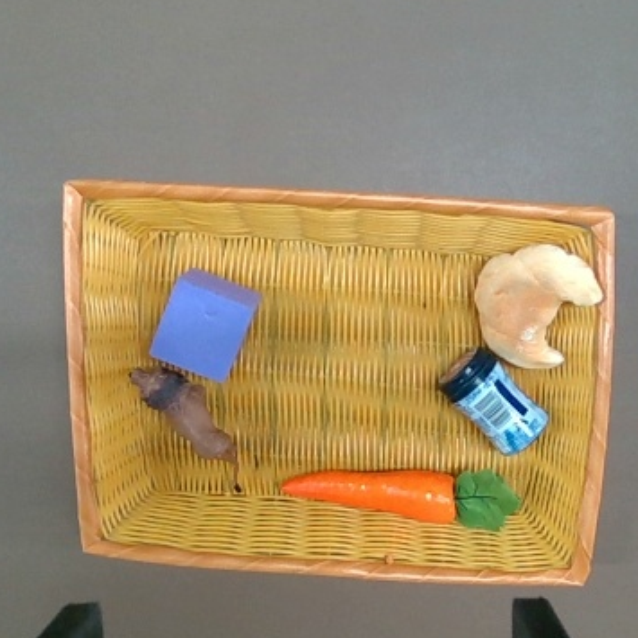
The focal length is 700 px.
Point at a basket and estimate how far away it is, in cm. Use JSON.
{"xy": [365, 277], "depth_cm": 55.5}
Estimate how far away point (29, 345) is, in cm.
57.9
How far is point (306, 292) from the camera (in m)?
0.558
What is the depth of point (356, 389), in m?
0.572
